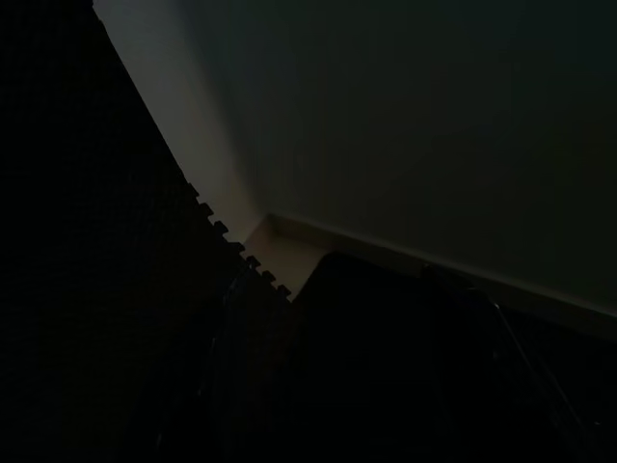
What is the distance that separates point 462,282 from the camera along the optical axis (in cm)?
8.9

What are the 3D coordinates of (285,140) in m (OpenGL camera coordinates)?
(-0.050, 0.196, -0.820)

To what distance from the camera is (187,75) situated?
0.753 metres

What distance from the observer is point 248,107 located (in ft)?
2.652

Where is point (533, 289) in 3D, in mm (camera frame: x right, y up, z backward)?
(458, -116, -785)

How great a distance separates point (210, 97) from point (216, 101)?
0.016m

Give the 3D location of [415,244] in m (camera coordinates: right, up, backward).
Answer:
(0.234, -0.026, -0.850)

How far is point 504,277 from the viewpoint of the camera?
0.799 meters

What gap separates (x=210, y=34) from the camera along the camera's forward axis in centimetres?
72.5

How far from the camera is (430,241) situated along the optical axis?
821mm

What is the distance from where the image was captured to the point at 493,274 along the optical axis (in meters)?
0.807

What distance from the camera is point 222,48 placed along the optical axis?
2.420 ft

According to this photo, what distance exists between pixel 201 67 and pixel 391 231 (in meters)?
0.523

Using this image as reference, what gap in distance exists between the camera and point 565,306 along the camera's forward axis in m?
0.775
